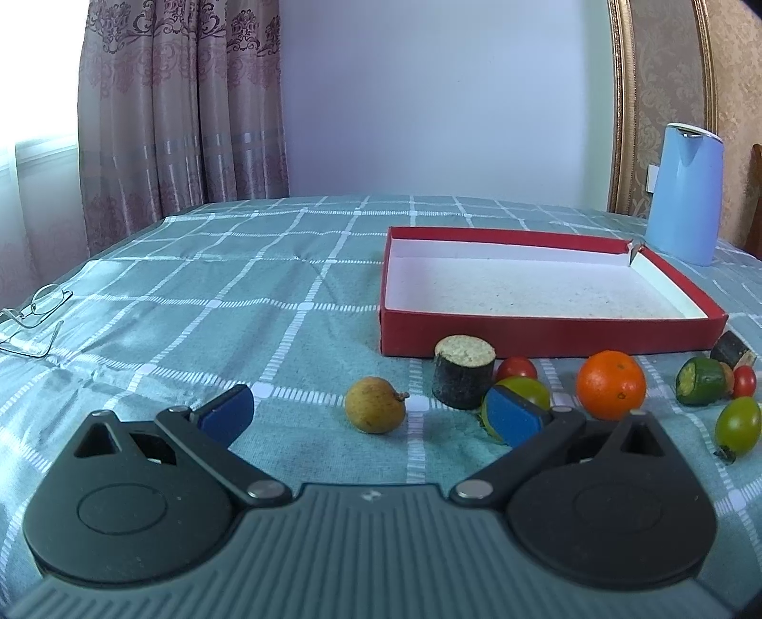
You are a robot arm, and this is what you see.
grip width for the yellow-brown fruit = 3.0 cm.
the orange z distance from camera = 15.8 cm.
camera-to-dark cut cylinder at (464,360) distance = 17.6 cm.
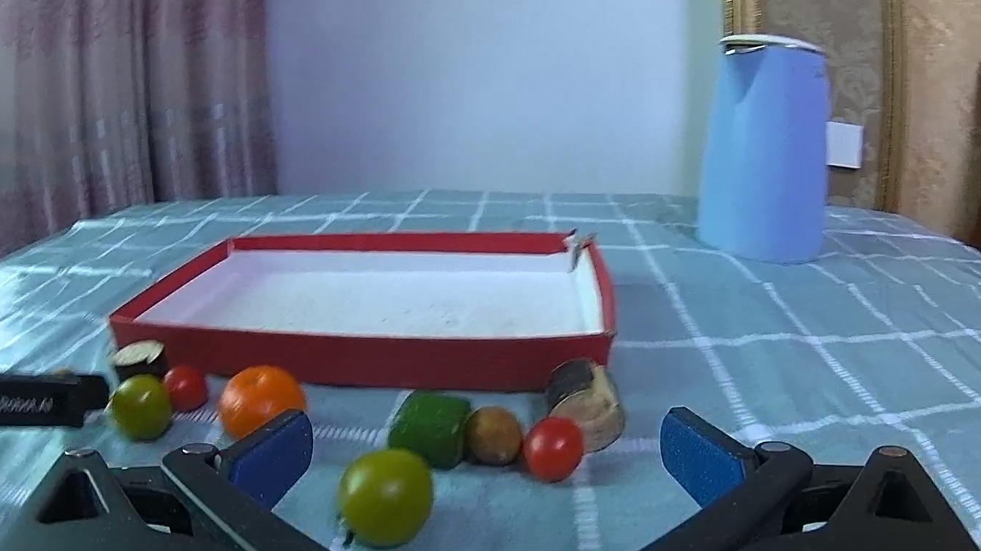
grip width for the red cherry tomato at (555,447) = 2.5 cm.
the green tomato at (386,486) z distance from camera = 16.9 cm.
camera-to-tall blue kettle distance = 48.0 cm.
